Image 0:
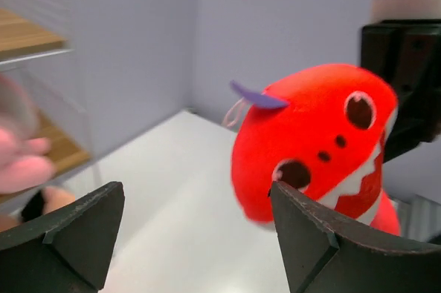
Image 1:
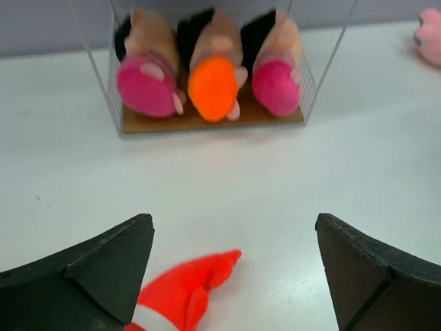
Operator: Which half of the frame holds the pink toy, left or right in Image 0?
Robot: left
